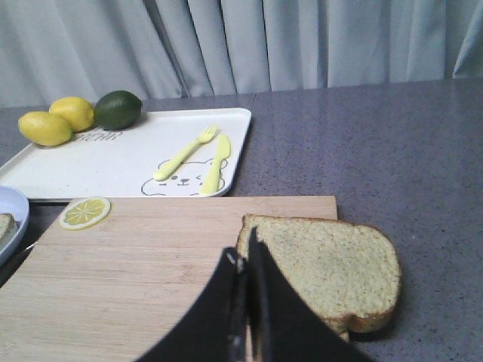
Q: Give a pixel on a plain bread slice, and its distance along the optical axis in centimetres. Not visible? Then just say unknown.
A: (321, 265), 32.0 centimeters
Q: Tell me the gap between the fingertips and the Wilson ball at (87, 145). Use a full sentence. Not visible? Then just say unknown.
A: unknown
